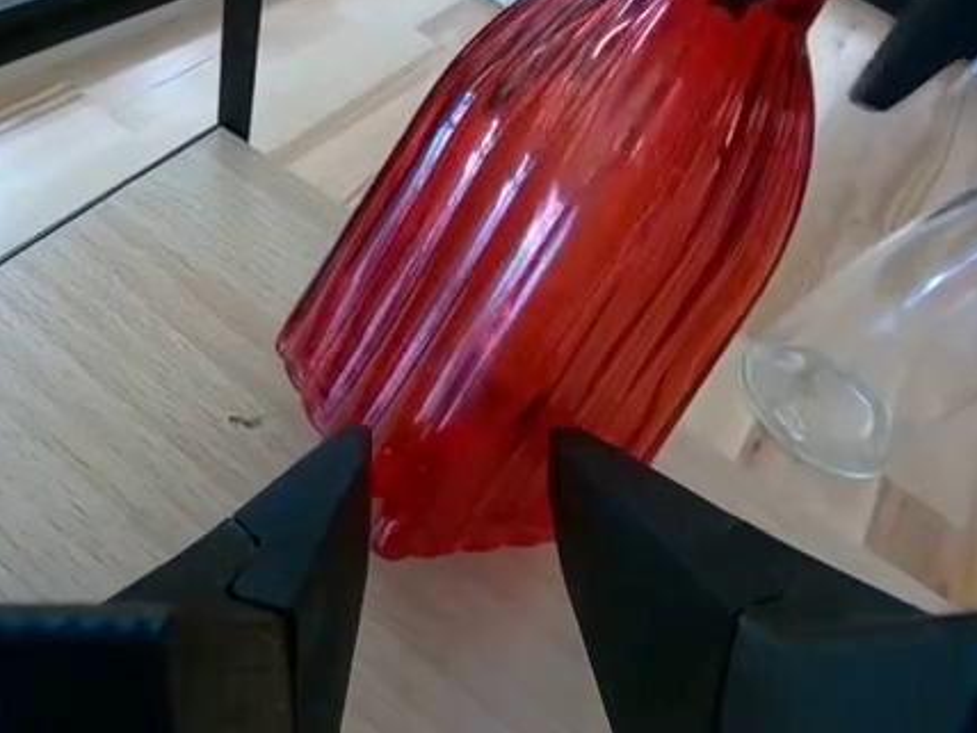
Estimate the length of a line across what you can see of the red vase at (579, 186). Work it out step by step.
Real span: about 5.7 cm
Edges: (432, 93), (754, 297)
Span in pixels = sqrt((754 - 432)^2 + (297 - 93)^2) = 381 px
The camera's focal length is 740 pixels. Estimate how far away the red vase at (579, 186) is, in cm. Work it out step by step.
Depth = focal length * real span / span in pixels = 740 * 5.7 / 381 = 11.1 cm
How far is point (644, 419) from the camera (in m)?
0.113
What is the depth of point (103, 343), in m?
0.150
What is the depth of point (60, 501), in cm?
12.9
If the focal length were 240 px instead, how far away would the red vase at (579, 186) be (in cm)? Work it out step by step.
Depth = focal length * real span / span in pixels = 240 * 5.7 / 381 = 3.6 cm
